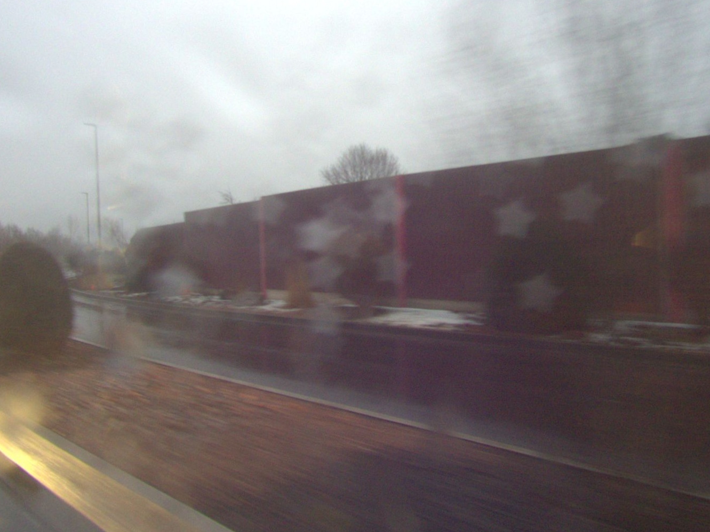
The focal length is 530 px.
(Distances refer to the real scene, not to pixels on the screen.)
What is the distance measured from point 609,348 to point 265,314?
834cm

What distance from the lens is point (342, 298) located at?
12.4 meters

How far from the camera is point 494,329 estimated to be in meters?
9.60

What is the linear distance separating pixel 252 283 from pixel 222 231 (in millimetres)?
2756

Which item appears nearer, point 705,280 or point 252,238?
point 705,280

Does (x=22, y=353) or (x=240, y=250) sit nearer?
(x=22, y=353)

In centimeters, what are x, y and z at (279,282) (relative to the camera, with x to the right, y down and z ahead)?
(-240, 52, 1688)

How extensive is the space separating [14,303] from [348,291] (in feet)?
22.4

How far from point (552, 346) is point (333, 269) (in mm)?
5554

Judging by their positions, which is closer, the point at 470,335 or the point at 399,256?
the point at 470,335

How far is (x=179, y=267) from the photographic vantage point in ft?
65.4

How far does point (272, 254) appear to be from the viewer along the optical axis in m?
17.1

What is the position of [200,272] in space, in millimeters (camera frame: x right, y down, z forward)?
(-6067, 256, 20937)

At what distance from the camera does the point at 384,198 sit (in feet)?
44.4

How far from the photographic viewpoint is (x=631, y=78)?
6.35 feet

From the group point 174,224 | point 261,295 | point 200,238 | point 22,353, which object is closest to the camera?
point 22,353

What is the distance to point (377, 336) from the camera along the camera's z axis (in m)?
10.5

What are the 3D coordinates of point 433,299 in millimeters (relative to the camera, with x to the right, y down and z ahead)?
(1861, 774, 12698)

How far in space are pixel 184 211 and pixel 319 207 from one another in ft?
28.6

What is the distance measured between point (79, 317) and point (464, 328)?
20.9 ft

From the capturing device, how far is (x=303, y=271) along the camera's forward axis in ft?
45.9

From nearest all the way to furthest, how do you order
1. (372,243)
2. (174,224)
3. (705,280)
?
1. (705,280)
2. (372,243)
3. (174,224)

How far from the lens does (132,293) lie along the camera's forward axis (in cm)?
2263
